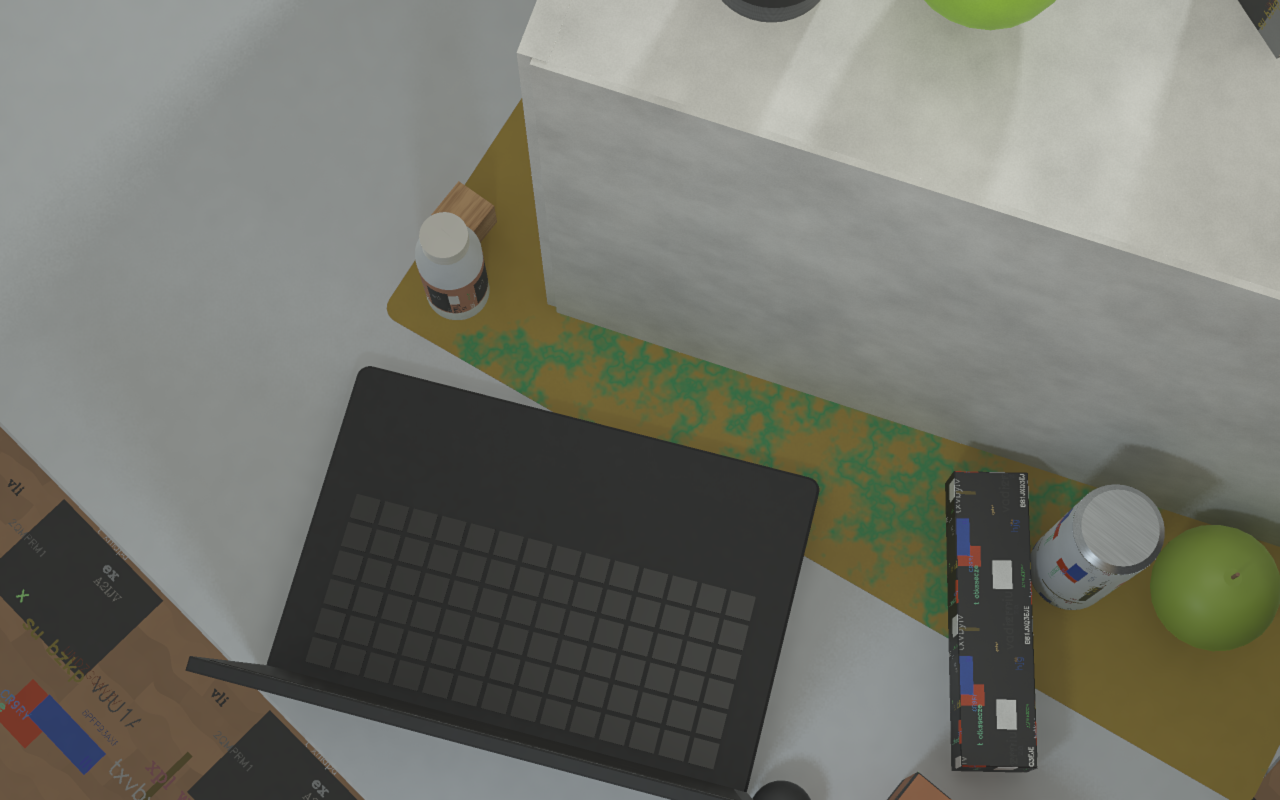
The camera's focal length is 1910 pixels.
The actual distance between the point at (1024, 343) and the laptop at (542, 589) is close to thirty-five centimetres.
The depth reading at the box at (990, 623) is one hundred eighteen centimetres.
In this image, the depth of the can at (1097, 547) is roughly one hundred nine centimetres.
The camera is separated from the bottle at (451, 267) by one hundred eighteen centimetres.
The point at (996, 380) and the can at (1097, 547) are eleven centimetres apart.
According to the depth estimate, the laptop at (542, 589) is one hundred twenty-one centimetres from the camera.
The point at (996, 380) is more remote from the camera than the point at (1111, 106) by twenty-one centimetres.
